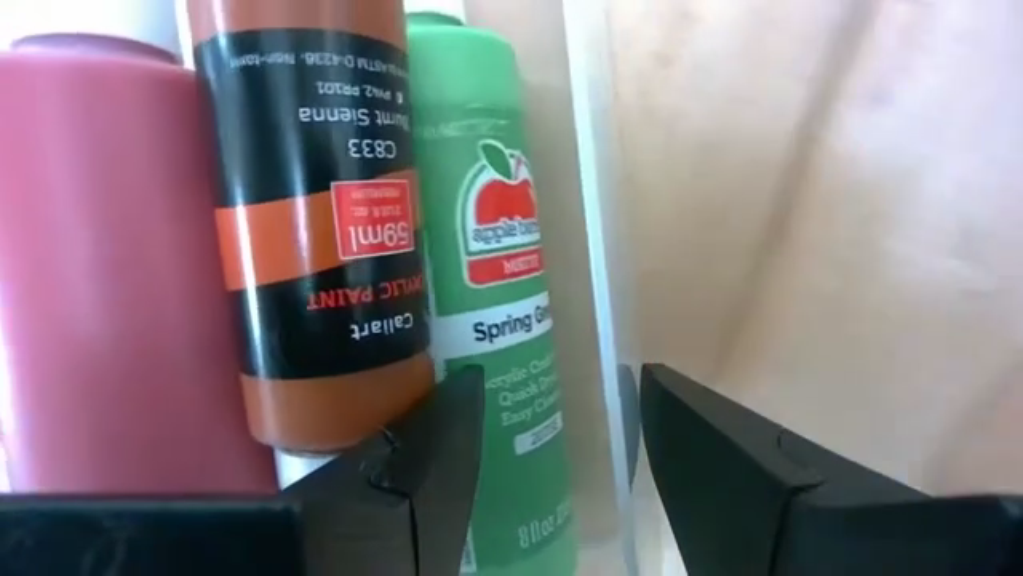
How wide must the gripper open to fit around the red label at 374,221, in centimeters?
1.4

